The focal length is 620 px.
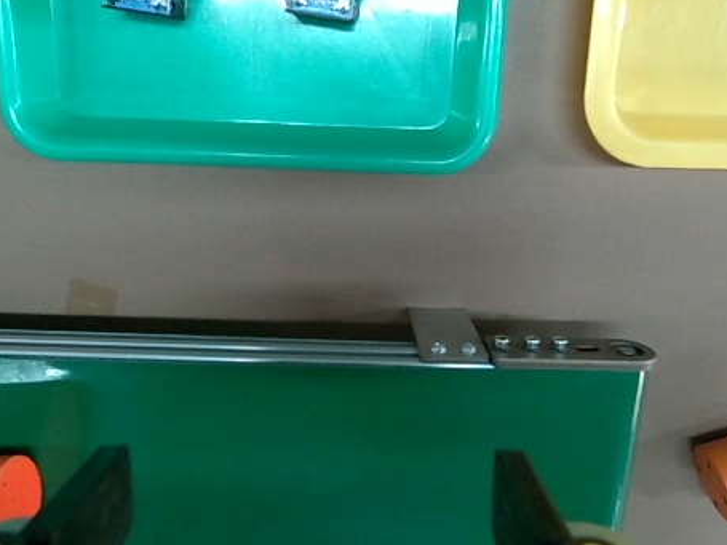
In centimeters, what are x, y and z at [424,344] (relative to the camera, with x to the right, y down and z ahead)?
(3.1, 3.6, 31.4)

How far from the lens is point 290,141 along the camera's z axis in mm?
321

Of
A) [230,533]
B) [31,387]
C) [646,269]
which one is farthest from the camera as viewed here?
[646,269]

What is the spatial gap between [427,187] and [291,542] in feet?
0.660

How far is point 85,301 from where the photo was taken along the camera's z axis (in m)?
0.363

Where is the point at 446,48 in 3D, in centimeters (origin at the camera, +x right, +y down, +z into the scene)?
(4.3, -11.7, 31.7)

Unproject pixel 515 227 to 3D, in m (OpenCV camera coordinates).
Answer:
(0.085, -0.025, 0.347)

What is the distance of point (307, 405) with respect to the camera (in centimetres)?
30.4

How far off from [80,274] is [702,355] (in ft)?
1.215

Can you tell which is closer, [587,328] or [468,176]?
[468,176]

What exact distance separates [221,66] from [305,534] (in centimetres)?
24.9

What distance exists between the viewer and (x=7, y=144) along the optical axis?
334 mm

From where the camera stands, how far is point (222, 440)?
0.310m

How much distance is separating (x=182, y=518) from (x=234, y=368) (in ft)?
0.297

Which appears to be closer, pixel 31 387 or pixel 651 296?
pixel 31 387

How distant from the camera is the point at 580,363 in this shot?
301 millimetres

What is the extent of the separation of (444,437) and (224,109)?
0.205 metres

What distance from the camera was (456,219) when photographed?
34.6 centimetres

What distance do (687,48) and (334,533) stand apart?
0.312 metres

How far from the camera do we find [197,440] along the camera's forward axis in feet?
1.016

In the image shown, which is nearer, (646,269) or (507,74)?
(507,74)

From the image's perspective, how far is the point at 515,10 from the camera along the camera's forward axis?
1.020 ft

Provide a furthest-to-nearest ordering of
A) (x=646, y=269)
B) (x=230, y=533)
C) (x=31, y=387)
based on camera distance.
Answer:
(x=646, y=269), (x=230, y=533), (x=31, y=387)
